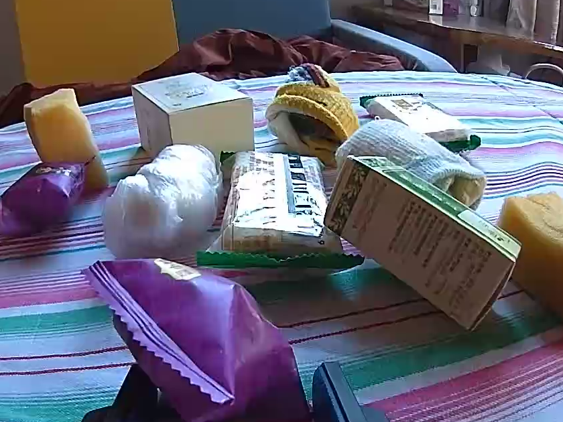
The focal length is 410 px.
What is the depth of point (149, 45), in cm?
83.6
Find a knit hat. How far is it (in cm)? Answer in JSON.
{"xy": [312, 116], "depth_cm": 24.6}
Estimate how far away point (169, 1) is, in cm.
79.3
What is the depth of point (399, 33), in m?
0.877
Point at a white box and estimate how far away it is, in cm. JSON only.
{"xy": [192, 116], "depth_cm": 22.0}
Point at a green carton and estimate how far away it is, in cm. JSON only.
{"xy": [423, 240], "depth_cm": 13.5}
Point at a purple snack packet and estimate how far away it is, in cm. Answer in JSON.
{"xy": [195, 327], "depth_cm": 9.5}
